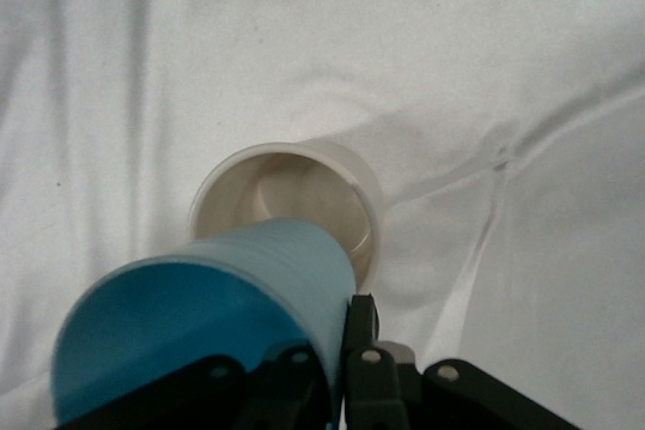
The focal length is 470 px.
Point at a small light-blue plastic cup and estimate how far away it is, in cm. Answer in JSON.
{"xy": [213, 310], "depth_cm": 18.9}
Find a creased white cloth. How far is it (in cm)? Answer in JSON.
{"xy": [524, 40], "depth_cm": 28.1}
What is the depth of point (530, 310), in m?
0.299
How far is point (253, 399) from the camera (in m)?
0.094
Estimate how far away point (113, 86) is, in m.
0.308
